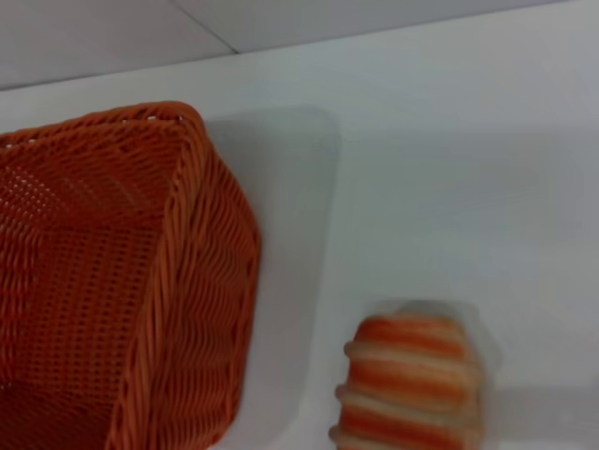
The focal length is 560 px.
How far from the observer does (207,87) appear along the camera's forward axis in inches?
16.15

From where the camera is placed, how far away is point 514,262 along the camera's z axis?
257 millimetres

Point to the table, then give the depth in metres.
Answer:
[448,150], 0.290 metres

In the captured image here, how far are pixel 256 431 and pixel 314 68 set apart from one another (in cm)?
21.8

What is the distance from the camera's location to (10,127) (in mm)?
566

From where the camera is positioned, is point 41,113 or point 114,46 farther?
point 41,113

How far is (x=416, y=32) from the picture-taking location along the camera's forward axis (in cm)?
32.2

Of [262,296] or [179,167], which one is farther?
[262,296]

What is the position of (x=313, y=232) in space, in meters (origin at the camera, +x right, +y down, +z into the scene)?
(0.004, 0.004, 0.321)

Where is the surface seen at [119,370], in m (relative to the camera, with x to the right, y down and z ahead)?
(-0.118, 0.091, 0.360)

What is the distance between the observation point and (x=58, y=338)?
0.402 metres

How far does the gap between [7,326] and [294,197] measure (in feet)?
0.825

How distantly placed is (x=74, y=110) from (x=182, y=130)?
0.287 meters

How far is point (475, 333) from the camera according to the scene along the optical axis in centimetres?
25.6

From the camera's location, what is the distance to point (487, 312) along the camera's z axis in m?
0.257

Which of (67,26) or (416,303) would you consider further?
(67,26)

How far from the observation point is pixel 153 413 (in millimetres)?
236

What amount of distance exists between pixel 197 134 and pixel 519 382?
0.177m
